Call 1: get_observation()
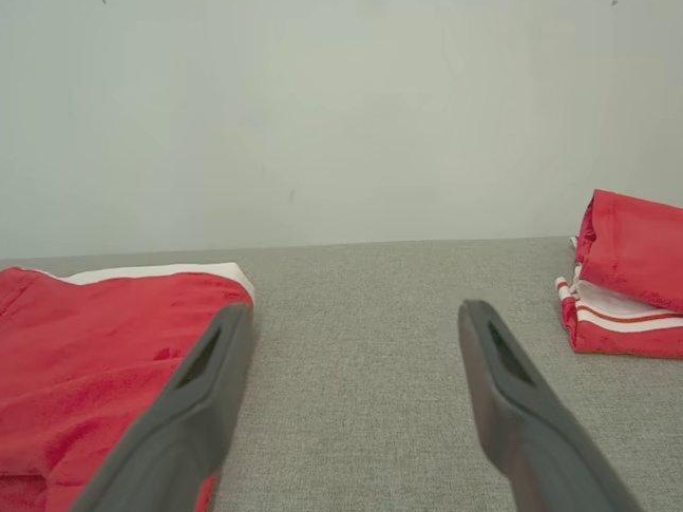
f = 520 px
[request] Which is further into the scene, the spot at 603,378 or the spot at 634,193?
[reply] spot at 634,193
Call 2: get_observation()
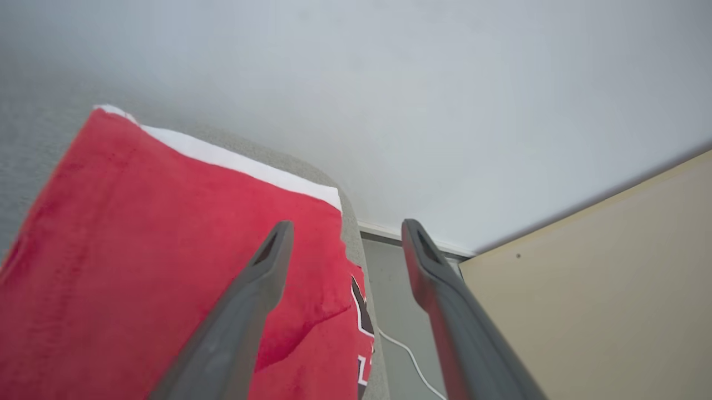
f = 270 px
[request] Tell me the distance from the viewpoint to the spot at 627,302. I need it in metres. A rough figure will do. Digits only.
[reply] 0.58
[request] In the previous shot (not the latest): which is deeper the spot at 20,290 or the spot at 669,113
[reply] spot at 669,113
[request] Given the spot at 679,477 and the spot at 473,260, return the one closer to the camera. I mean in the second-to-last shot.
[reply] spot at 679,477
